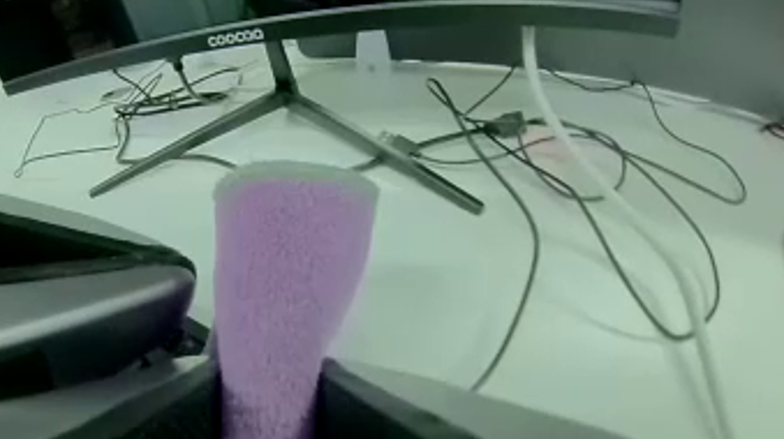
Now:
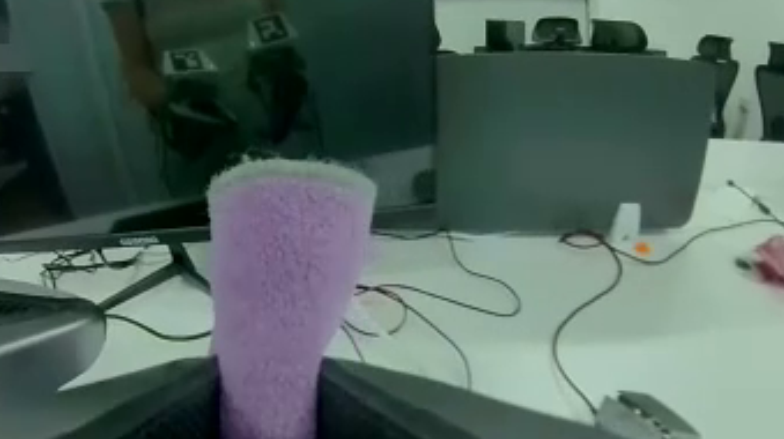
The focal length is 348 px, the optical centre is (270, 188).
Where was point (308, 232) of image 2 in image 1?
moved
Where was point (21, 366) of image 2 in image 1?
on the gripper
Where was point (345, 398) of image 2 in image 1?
on the gripper
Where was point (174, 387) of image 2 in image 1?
on the gripper
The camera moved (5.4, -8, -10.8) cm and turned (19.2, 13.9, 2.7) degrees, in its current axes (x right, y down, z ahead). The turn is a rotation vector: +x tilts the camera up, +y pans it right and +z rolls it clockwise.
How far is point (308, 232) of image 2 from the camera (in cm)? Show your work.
Same point in image 1: it moved, so can't triangulate
Depth ≈ 10.3 cm
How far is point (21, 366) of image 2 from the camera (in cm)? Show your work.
Same point in image 1: it moves with the camera, so can't triangulate
Depth ≈ 9.7 cm
